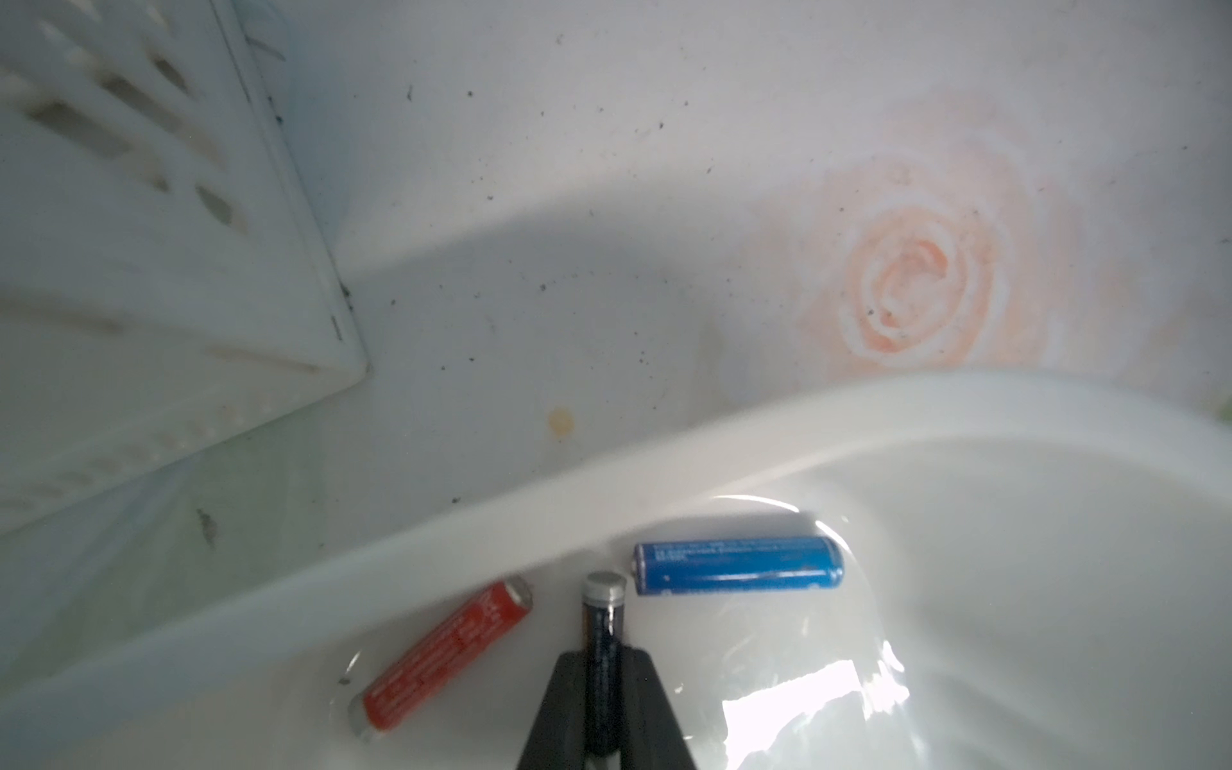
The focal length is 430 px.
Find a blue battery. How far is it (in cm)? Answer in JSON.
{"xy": [736, 564], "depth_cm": 8.8}
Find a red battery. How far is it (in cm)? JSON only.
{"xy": [442, 658], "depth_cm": 8.9}
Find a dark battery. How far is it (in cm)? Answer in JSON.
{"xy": [602, 622], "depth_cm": 8.8}
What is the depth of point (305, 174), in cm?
9.5
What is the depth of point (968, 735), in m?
0.094
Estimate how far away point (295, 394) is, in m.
0.087
